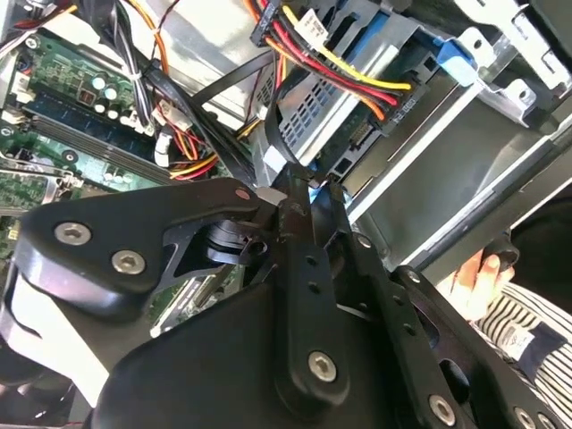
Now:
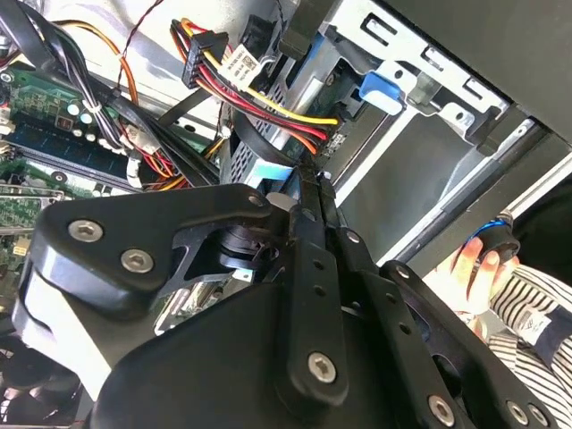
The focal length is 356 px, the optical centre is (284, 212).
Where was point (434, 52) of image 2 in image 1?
[524, 18]
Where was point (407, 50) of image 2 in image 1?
[500, 14]
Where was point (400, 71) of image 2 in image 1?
[480, 41]
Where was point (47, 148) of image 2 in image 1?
[68, 121]
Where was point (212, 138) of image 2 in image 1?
[237, 124]
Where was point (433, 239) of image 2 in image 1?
[482, 221]
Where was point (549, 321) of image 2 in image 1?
[532, 337]
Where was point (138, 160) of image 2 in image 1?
[169, 136]
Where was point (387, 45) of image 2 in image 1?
[484, 5]
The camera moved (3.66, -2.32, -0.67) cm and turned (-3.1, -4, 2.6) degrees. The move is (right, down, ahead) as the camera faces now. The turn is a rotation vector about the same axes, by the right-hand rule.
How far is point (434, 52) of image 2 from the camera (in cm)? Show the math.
Same point in image 1: (524, 18)
Lens distortion: small
Without the rotation = (524, 18) rotated by (3.1, 4, -2.6) degrees = (561, -31)
Shift in x = 561 - 434 = 127 px
Pixels from centre = 561 - 284 = 277 px
Depth = (focal length × move right - pixels from centre × move ahead) / shift = (356 × 3.66 - 277 × (-0.67)) / 127 = (1302.96 - (-185.59)) / 127 = 1488.55 / 127 = 11.7 cm
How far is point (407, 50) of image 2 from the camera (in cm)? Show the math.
Same point in image 1: (500, 14)
Lens distortion: small
Without the rotation = (500, 14) rotated by (3.1, 4, -2.6) degrees = (533, -33)
Shift in x = 533 - 407 = 126 px
Pixels from centre = 533 - 284 = 249 px
Depth = (focal length × move right - pixels from centre × move ahead) / shift = (356 × 3.66 - 249 × (-0.67)) / 126 = (1302.96 - (-166.83)) / 126 = 1469.79 / 126 = 11.7 cm
